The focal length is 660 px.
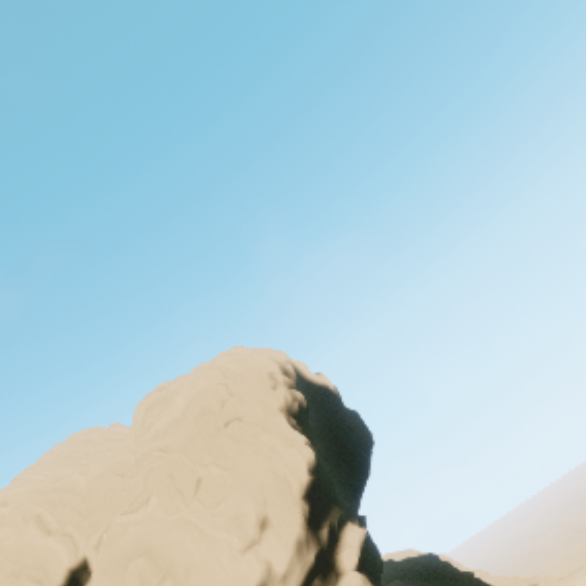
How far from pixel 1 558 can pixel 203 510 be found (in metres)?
11.5

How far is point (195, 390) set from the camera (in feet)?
115

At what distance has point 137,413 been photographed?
132 ft

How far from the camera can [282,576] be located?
27158mm

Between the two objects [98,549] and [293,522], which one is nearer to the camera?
[293,522]

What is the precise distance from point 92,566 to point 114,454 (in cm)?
619

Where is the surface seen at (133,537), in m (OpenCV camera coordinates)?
(-7.19, 11.19, 28.82)

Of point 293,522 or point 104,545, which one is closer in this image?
point 293,522

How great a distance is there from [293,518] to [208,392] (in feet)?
27.5

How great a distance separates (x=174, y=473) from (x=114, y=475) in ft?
15.9

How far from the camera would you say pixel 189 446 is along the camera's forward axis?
3231cm

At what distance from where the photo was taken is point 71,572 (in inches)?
1232

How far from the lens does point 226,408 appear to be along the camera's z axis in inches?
1294

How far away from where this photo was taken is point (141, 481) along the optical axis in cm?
3156

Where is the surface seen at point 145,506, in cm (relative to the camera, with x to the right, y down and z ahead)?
(-695, 1027, 3033)

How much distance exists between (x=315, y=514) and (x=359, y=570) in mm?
3166

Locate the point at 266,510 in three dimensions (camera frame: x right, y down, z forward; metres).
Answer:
(-1.23, 9.79, 28.42)

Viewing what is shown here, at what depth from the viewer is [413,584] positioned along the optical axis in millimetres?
56143

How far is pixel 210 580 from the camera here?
26476 mm

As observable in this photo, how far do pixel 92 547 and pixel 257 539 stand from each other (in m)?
9.13
